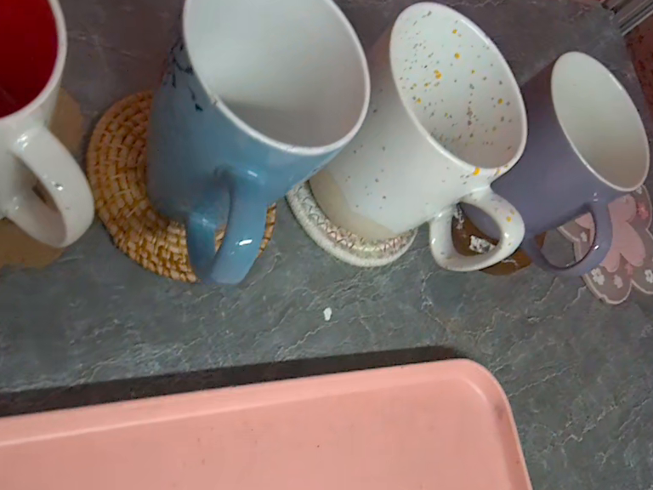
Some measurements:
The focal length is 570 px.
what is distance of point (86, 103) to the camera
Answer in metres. Roughly 0.303 m.
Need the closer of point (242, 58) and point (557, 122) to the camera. Point (242, 58).
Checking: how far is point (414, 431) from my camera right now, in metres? Roughly 0.337 m.
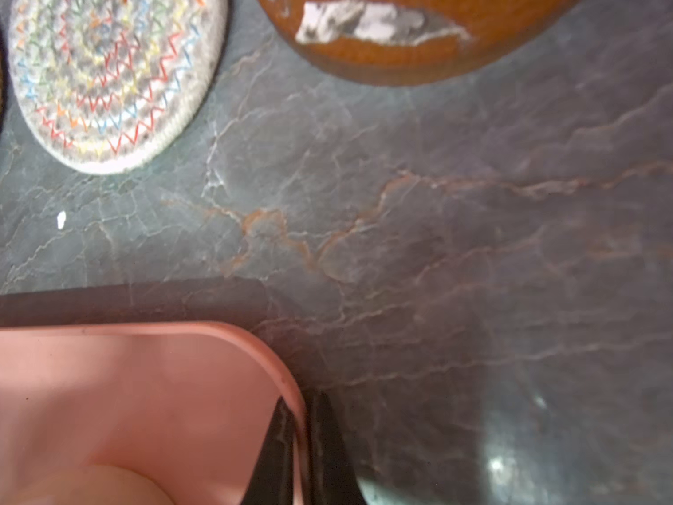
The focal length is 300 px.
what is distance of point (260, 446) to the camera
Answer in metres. Roughly 0.097 m.
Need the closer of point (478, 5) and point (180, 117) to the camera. Point (478, 5).
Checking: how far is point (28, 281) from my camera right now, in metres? Roughly 0.122 m.
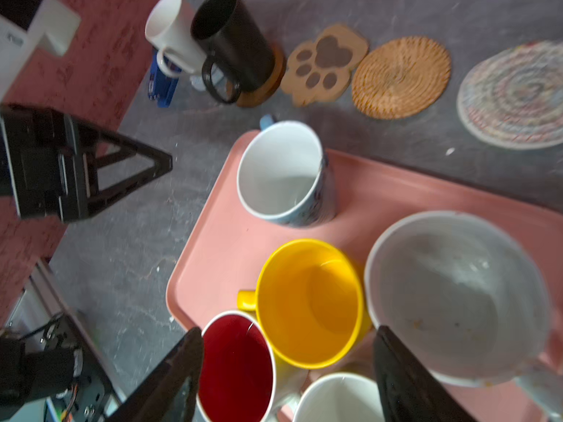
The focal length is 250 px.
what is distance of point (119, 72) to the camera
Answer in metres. Roughly 0.595 m.
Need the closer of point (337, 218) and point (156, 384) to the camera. Point (156, 384).
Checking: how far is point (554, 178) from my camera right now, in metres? Roughly 0.204 m.
